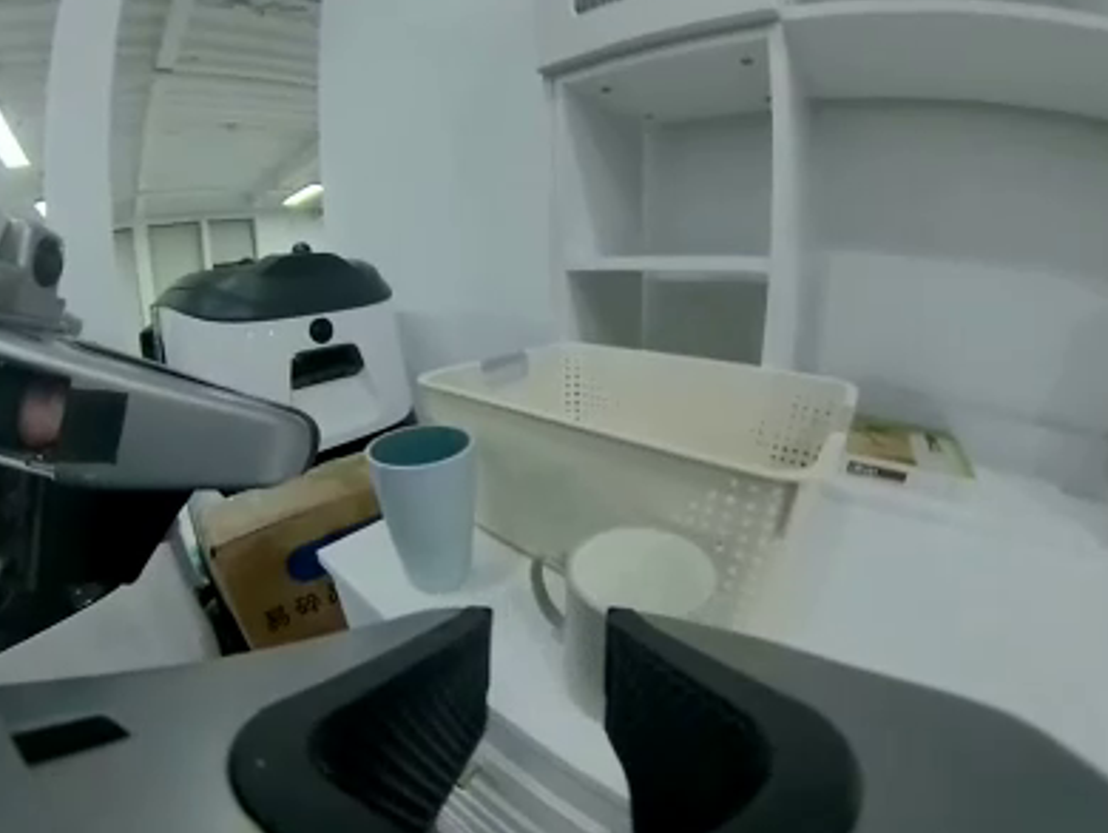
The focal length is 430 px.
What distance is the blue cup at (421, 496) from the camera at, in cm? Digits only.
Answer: 28.2
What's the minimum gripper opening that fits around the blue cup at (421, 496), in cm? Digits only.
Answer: 6.8
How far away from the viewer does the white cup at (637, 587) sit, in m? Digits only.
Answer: 0.203
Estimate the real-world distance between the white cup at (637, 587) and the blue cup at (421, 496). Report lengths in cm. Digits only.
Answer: 15.6
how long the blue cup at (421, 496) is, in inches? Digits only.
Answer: 5.2
